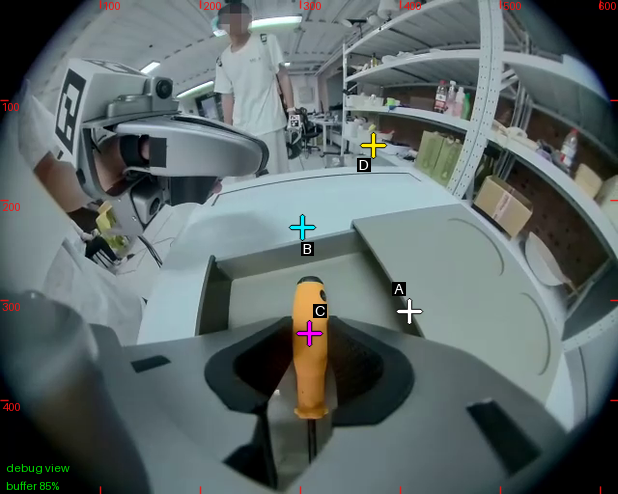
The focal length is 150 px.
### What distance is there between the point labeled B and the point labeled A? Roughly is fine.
16 cm.

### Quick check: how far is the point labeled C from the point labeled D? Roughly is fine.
171 cm.

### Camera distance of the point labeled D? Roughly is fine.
125 cm.

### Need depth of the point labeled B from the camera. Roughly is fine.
20 cm.

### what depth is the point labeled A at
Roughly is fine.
8 cm.

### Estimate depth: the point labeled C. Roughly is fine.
9 cm.

